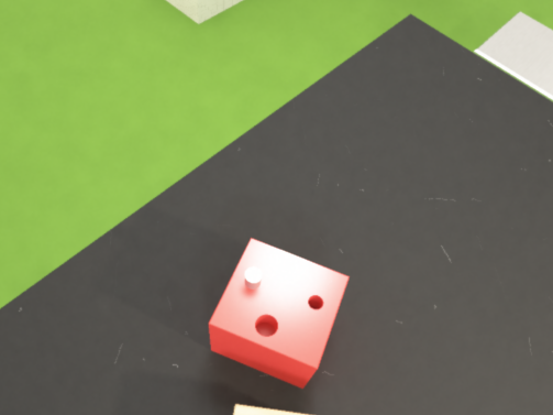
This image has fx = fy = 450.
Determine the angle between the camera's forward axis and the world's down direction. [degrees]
34 deg

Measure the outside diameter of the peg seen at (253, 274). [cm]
1.3 centimetres

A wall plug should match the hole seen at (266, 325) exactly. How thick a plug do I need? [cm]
1.8 centimetres

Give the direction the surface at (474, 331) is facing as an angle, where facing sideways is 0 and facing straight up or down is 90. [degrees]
90 deg

